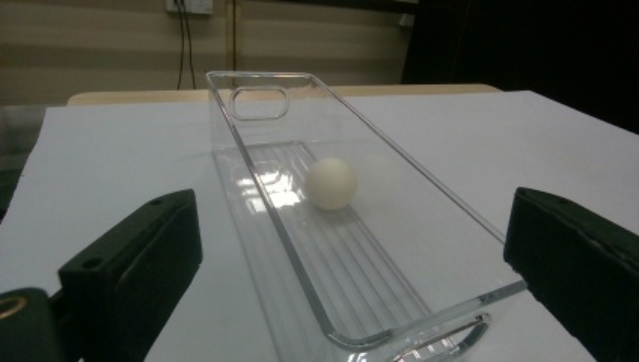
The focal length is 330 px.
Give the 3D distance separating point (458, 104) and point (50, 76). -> Approx. 1415 mm
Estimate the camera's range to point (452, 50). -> Approx. 1316 mm
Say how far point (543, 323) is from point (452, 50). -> Approx. 1331 mm
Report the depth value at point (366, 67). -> Approx. 1794 mm
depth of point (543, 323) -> Approx. 206 mm
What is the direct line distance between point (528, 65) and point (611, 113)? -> Approx. 300 mm
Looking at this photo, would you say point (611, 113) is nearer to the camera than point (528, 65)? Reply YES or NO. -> YES
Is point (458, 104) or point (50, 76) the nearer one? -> Point (458, 104)
